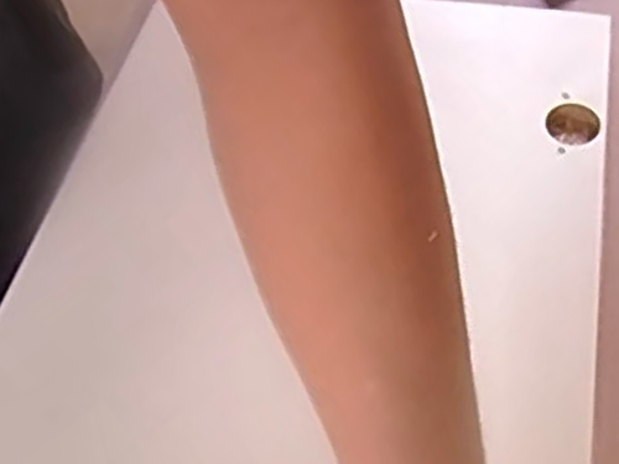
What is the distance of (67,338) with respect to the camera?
1.841ft

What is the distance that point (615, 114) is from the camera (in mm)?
623

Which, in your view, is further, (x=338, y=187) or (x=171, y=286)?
(x=171, y=286)

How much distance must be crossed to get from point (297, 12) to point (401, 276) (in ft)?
0.348

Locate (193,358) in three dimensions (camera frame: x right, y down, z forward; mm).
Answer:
(-62, 68, 530)

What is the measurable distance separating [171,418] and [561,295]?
228mm

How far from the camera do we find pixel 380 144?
34.0 centimetres

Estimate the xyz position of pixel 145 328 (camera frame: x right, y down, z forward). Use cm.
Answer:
(-9.1, 5.3, 54.7)

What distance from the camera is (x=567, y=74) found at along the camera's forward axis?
2.028 ft

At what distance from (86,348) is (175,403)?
68 mm

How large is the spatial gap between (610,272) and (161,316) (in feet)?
0.880

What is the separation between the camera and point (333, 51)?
12.88 inches

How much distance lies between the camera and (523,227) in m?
0.561

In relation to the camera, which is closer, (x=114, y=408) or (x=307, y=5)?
(x=307, y=5)

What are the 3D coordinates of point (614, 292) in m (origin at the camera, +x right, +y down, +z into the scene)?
(0.184, 0.037, 0.548)

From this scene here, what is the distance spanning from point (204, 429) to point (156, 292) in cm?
8.5

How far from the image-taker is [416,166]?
35.0cm

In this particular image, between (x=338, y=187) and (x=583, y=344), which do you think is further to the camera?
(x=583, y=344)

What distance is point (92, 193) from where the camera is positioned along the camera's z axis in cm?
57.9

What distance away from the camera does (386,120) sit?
33.9 cm

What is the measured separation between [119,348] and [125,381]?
20 mm
